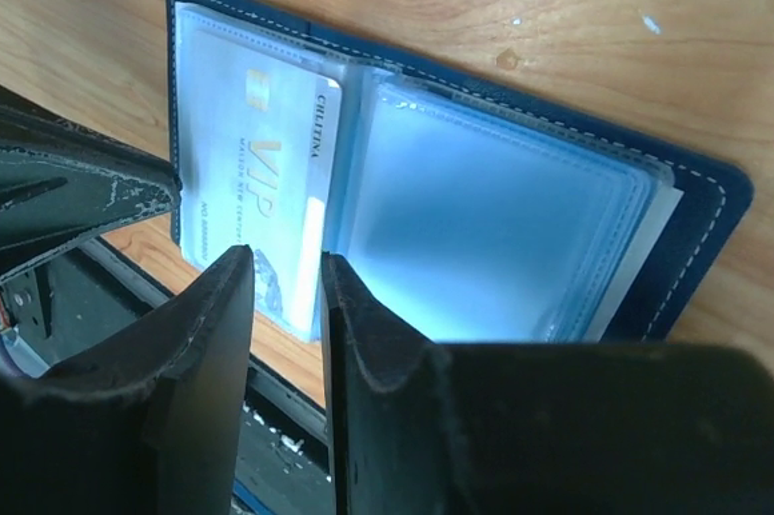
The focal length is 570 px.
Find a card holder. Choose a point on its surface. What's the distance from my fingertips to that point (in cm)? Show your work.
Where the fingertips would meet: pixel (284, 261), depth ≈ 14.9 cm
Card holder: pixel (503, 207), depth ≈ 12.5 cm
Ahead = object depth - fingertip depth = 12.5 - 14.9 = -2.4 cm
Right of the fingertips ≈ 4.9 cm
Down from the fingertips ≈ -1.5 cm
Distance = √(ahead² + right² + down²) = √((-2.4)² + 4.9² + (-1.5)²) = 5.7 cm
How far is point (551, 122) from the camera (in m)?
0.118
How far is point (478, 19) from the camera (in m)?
0.123
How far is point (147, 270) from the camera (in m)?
0.259
